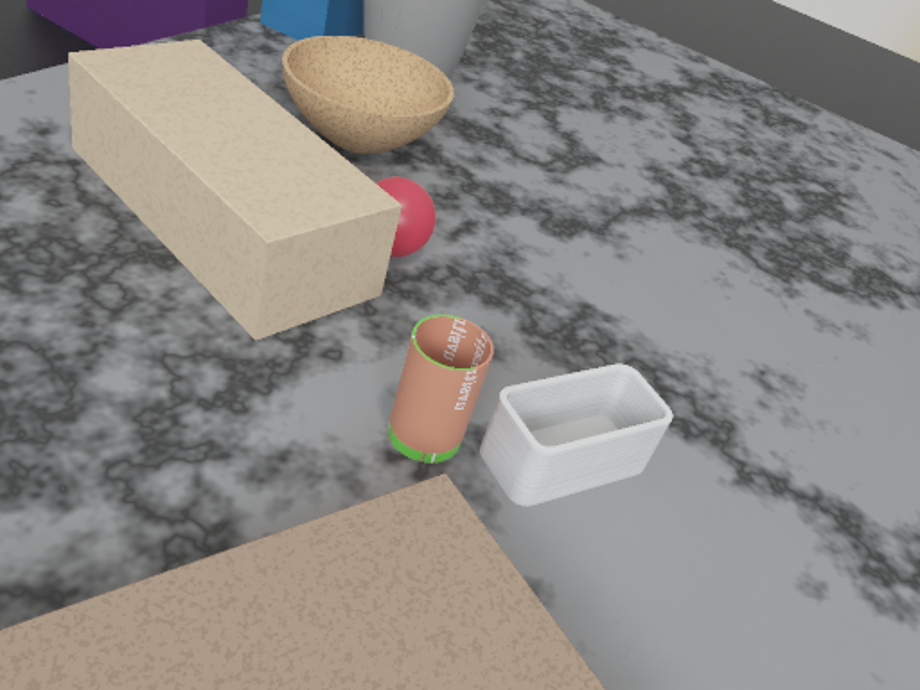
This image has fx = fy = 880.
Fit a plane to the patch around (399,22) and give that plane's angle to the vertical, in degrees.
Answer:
8
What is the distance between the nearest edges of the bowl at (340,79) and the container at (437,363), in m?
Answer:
0.180
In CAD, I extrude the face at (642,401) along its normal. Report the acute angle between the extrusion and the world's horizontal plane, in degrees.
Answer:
1
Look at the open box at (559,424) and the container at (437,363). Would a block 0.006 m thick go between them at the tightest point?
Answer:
yes
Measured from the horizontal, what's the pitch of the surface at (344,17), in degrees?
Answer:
90
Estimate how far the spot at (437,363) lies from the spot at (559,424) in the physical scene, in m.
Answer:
0.087
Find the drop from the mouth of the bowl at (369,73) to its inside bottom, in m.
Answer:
0.036
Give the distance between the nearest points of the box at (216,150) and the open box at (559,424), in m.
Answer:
0.096
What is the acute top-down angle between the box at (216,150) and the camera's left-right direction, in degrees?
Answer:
47
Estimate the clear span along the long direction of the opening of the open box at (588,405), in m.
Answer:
0.065
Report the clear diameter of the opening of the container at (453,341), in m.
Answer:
0.029
